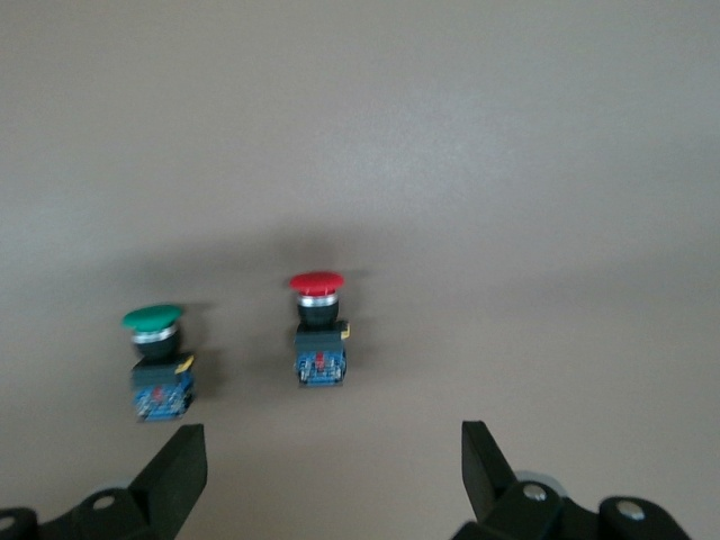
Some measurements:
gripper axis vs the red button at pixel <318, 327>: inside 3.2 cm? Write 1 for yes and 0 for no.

1

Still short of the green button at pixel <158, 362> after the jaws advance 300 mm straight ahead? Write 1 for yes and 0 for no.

0

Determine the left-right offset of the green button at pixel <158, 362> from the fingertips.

left: 13.7 cm

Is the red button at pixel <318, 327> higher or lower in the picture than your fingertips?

higher

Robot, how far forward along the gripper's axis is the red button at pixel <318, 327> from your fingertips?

15.3 cm

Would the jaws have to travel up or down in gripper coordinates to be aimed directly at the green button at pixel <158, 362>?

down

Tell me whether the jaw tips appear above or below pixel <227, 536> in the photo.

above

